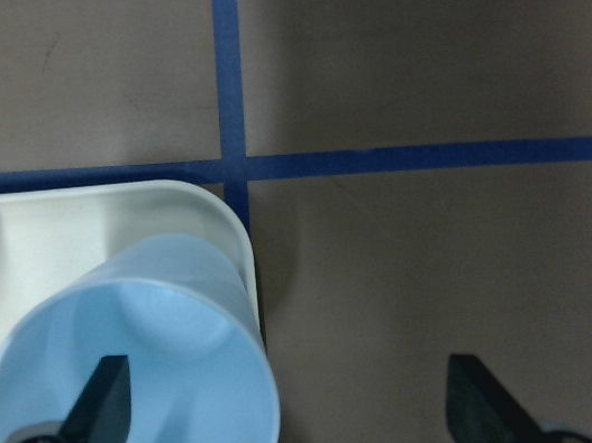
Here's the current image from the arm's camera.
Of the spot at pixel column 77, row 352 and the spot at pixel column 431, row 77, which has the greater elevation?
The spot at pixel column 77, row 352 is higher.
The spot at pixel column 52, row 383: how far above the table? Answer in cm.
It's 5.9 centimeters up.
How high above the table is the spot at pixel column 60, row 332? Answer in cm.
Its height is 4.9 centimeters.
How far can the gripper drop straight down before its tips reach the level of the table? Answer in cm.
The drop is 6.0 centimeters.
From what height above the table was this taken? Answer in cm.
It's 20.7 centimeters up.
